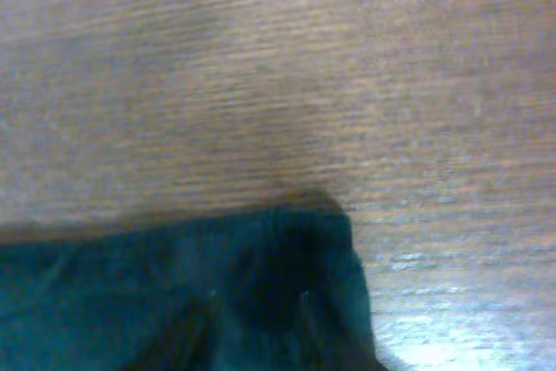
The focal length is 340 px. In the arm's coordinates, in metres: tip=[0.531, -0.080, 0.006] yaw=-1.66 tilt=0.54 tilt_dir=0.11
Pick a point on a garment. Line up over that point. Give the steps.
Garment: at (45, 305)
Where the gripper would land: (259, 299)
Gap right in the image ≈ -0.075 m
Gap up in the image ≈ -0.006 m
Image right, in the arm's axes = (cos(yaw), sin(yaw)) = (cos(-1.66), sin(-1.66)) = (-0.089, -0.996)
Image up, in the arm's axes = (-sin(yaw), cos(yaw)) = (0.996, -0.089)
Move = gap right * image right + gap up * image up = -0.075 * (-0.089, -0.996) + (-0.006) * (0.996, -0.089) = (0.001, 0.075) m
Goal = tip + move = (0.531, -0.080) + (0.001, 0.075) = (0.532, -0.005) m
Length of the move = sqrt(0.001^2 + 0.075^2) = 0.075 m
Lined up before moving (within 0.02 m)? 0.075 >= 0.02, so no
